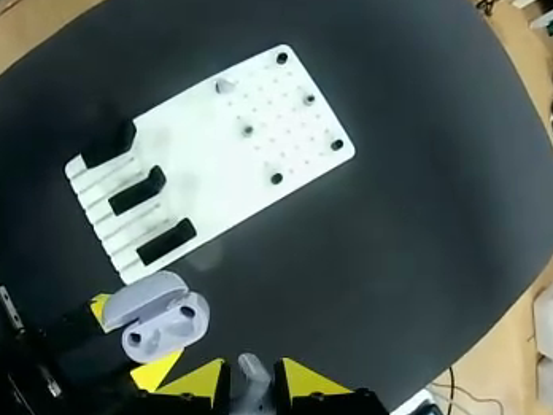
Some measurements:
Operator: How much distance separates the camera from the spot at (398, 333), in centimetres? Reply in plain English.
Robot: The z-distance from the camera to the spot at (398, 333) is 38.4cm.
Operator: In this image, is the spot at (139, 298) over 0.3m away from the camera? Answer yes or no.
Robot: No
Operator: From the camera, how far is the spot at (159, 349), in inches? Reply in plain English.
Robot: The depth of the spot at (159, 349) is 6.1in.
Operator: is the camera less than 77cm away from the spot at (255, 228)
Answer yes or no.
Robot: Yes
